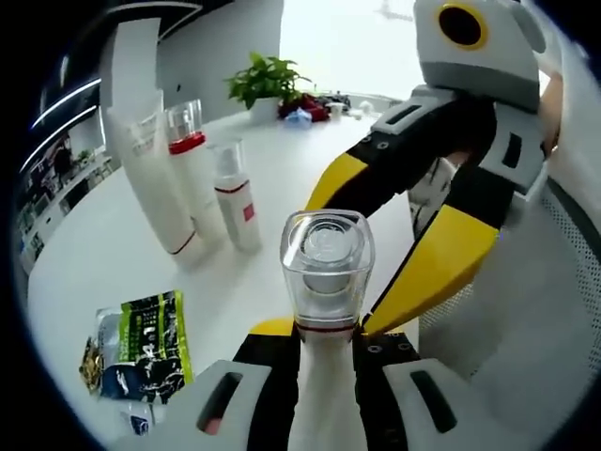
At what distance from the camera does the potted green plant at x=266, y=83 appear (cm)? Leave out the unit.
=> 63.5
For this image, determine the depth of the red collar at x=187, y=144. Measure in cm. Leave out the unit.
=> 14.4
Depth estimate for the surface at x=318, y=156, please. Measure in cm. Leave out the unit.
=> 45.0
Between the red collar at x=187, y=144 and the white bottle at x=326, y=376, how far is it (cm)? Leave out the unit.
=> 23.3
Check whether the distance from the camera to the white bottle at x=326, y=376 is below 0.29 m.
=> Yes
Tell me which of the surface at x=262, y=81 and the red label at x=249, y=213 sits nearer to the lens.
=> red label at x=249, y=213
